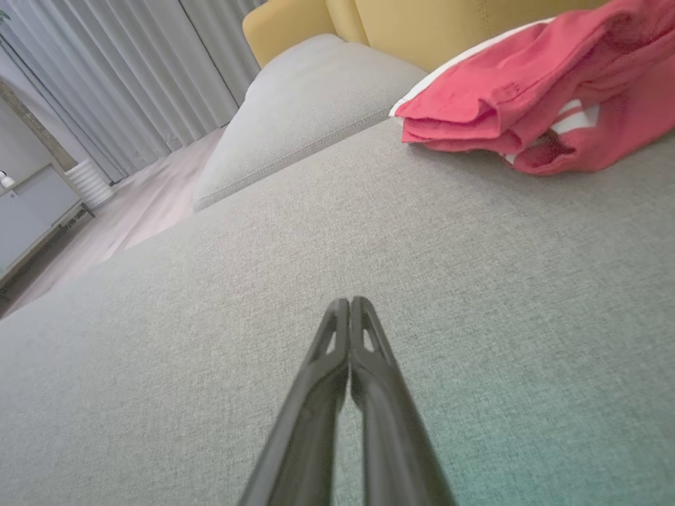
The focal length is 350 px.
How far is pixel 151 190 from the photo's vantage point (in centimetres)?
275.4

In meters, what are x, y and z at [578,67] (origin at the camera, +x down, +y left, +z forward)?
(-0.097, -0.126, 0.182)

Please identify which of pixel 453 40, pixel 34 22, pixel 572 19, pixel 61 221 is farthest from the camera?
pixel 34 22

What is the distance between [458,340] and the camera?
161mm

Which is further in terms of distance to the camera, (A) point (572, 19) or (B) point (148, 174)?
(B) point (148, 174)

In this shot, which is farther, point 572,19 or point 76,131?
point 76,131

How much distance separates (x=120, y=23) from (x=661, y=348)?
420.8cm

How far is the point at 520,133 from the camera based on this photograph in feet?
0.617

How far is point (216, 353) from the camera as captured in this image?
0.714 ft

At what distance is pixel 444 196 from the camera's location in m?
0.242

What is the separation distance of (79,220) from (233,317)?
364.6cm

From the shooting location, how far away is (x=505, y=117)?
0.591 feet

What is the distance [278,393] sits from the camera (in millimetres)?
179

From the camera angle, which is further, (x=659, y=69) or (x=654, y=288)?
(x=659, y=69)

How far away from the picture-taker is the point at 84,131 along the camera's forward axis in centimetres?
358.5

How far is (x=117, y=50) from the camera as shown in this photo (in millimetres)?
3277

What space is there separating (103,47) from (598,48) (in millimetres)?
4194

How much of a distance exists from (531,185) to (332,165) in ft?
0.673

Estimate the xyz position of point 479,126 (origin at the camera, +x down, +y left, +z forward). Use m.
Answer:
(-0.073, -0.082, 0.203)

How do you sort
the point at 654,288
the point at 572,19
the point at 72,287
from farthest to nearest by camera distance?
1. the point at 72,287
2. the point at 572,19
3. the point at 654,288

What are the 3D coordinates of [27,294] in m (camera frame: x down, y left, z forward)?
(0.245, 1.825, 2.010)

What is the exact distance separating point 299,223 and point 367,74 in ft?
2.050

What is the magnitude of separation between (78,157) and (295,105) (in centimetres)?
366.6
